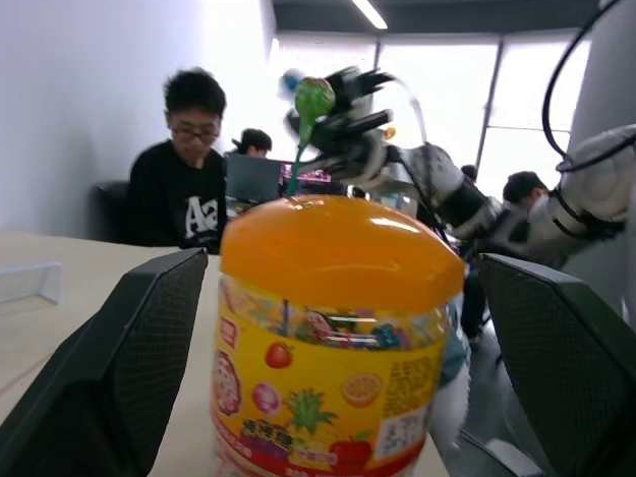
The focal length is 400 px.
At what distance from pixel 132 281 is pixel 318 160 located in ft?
1.163

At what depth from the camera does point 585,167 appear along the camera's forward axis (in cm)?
36.8

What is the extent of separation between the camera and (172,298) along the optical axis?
0.077 meters

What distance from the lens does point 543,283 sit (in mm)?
76

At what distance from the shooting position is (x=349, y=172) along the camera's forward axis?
0.430 metres

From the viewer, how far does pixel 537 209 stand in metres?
0.439

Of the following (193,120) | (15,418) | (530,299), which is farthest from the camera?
(193,120)

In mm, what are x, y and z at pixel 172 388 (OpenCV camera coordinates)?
(-28, 28, 75)

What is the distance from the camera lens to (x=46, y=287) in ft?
1.915

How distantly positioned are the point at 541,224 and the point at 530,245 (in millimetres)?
27

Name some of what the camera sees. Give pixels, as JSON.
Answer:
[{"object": "jar", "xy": [336, 330]}, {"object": "table", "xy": [102, 267]}]

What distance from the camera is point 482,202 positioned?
1.557 feet

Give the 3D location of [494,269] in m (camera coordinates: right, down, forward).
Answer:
(0.042, 0.007, 0.095)

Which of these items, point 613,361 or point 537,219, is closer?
point 613,361

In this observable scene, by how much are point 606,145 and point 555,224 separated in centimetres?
9.1

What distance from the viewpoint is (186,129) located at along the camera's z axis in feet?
3.226

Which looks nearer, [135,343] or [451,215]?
[135,343]

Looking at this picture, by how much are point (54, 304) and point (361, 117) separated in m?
0.481
